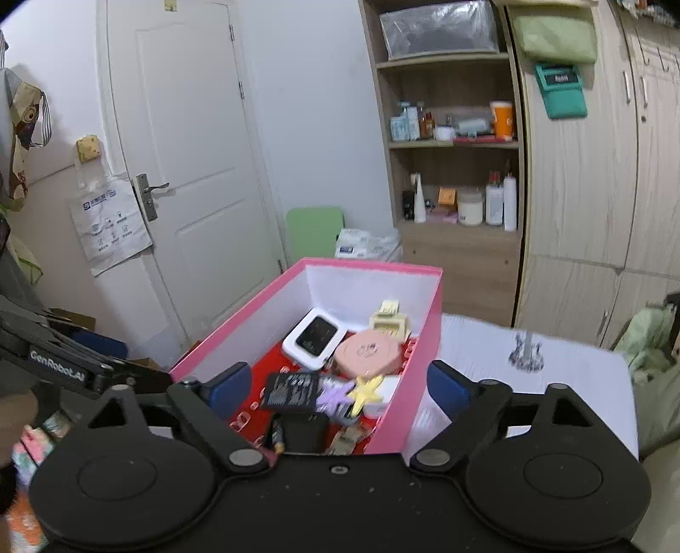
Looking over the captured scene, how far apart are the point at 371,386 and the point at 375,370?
0.03 m

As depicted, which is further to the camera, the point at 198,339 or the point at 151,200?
the point at 198,339

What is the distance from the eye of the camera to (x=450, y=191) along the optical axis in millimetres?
1163

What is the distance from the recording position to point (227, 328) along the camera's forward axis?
0.33 meters

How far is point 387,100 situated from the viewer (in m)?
1.01

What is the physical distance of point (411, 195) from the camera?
117.4 cm

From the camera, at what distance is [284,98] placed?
4.680ft

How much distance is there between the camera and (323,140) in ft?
4.87

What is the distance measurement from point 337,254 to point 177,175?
841 mm

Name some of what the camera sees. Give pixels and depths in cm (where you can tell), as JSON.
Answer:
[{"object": "table", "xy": [574, 383]}, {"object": "wardrobe", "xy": [595, 213], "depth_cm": 73.5}, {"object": "white door", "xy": [191, 162], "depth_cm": 127.1}]

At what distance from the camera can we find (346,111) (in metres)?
1.35

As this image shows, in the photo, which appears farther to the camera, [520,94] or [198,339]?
[198,339]

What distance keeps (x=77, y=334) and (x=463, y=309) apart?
1.25 meters

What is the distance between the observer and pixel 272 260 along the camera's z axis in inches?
73.84

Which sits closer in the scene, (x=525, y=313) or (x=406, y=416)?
(x=406, y=416)

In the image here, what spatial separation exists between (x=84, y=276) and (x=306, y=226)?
3.977ft

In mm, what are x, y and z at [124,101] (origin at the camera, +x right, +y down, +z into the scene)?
(-881, -793, 889)

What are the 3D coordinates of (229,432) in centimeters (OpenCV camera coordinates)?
(-2.5, 3.2, 6.4)
